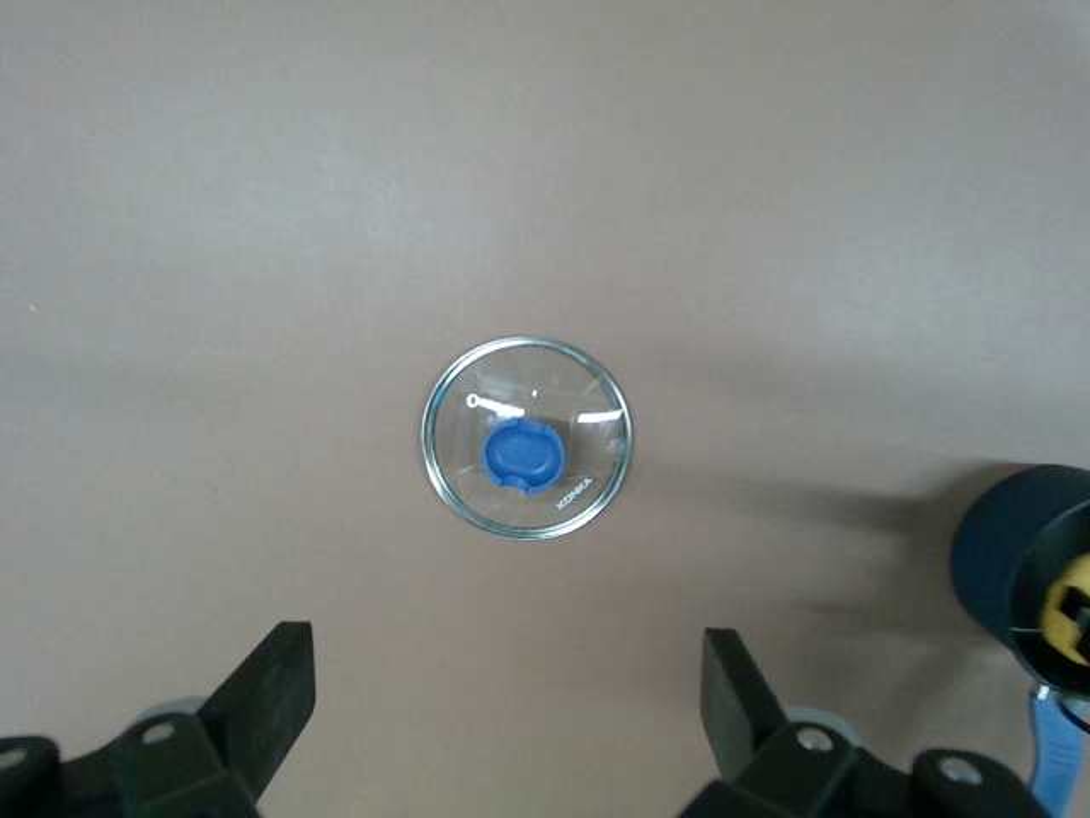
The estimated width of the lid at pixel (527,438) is 173mm.
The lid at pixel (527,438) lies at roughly 493mm from the camera.
